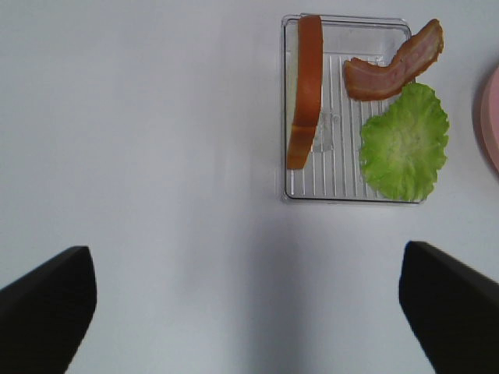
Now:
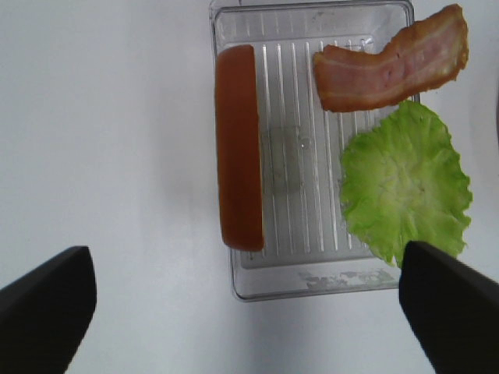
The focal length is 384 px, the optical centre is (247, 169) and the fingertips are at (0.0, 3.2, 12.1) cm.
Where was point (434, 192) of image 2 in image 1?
[426, 135]
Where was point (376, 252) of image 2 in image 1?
[385, 194]
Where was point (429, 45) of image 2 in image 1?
[420, 47]
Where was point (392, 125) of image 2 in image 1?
[397, 106]
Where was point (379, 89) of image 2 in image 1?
[388, 86]
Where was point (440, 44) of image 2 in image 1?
[427, 44]
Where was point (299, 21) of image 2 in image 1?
[335, 38]
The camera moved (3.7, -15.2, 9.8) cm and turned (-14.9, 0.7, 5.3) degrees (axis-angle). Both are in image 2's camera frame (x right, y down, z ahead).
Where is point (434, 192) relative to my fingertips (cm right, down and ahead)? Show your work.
In image 1: (426, 135)
Lens distortion: small
Without the rotation = (426, 135) rotated by (14.9, -0.7, -5.3) degrees = (423, 12)
Shift in y = 12 - 192 = -180 px
Pixels from centre = 12 - 169 = -157 px
Depth = (focal length * move down - pixels from centre * move ahead) / shift = (384 * (-15.2) - (-157) * 9.8) / (-180) = (-5836.8 - (-1538.6)) / (-180) = -4298.2 / (-180) = 23.9 cm
Right of the camera = (x - centre x) * depth / focal length = (434 - 247) * 23.9 / 384 = 11.6 cm
Down from the camera = (y - centre y) * depth / focal length = (192 - 169) * 23.9 / 384 = 1.4 cm
From the fingertips = (right, down, depth) - fingertips = (11.6, 1.4, 23.9) - (0.0, 3.2, 12.1) = (11.6, -1.8, 11.8) cm
Would closing now pinch that exact spot? no
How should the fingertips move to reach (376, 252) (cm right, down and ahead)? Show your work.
In image 1: (385, 194)
Lens distortion: small
Without the rotation = (385, 194) rotated by (14.9, -0.7, -5.3) degrees = (380, 80)
Shift in y = 80 - 252 = -172 px
Pixels from centre = 80 - 169 = -89 px
Depth = (focal length * move down - pixels from centre * move ahead) / shift = (384 * (-15.2) - (-89) * 9.8) / (-172) = (-5836.8 - (-872.2)) / (-172) = -4964.6 / (-172) = 28.9 cm
Right of the camera ≈ 9.6 cm
Down from the camera ≈ 6.1 cm
From the fingertips = (right, down, depth) - fingertips = (9.6, 6.1, 28.9) - (0.0, 3.2, 12.1) = (9.6, 2.9, 16.8) cm
Would closing now pinch that exact spot? no
